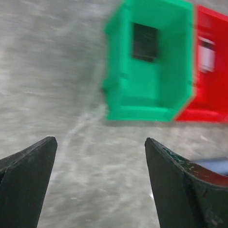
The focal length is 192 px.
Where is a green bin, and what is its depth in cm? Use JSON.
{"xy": [157, 97], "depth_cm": 34.9}
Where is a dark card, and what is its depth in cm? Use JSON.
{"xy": [144, 41], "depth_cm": 33.4}
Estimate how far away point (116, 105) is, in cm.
26.0
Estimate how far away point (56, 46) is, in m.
0.285
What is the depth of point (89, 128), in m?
0.304
